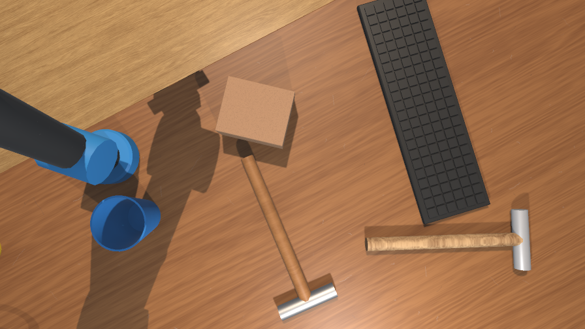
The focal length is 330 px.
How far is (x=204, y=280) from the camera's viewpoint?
2.047ft

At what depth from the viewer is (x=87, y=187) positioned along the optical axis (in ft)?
2.054

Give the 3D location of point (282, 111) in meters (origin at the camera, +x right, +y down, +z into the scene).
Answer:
(-0.017, -0.092, 0.574)

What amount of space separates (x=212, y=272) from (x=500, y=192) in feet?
1.872

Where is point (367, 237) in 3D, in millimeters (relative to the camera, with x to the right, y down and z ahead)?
(140, 136, 617)

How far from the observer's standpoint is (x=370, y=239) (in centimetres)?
61.2

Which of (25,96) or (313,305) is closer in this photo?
(313,305)

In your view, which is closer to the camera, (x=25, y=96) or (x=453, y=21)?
(x=453, y=21)

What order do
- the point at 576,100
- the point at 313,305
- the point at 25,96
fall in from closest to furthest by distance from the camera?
1. the point at 313,305
2. the point at 576,100
3. the point at 25,96

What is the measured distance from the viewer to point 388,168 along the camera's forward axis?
0.637 meters

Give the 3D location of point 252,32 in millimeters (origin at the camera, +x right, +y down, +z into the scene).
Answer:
(-163, -536, 1345)

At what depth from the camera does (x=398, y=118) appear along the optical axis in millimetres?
624

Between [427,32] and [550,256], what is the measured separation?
19.24 inches

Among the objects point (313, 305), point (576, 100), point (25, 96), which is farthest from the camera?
point (25, 96)

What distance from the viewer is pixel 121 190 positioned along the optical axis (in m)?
0.627

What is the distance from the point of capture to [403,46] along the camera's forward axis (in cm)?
62.8

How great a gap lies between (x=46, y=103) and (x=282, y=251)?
1.266 meters

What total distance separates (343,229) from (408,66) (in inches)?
13.09

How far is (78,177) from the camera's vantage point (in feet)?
1.638

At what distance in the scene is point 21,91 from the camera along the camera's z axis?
1322mm

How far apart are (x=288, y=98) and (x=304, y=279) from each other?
1.075 feet

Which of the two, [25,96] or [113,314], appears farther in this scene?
[25,96]

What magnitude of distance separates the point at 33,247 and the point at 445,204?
2.543 ft
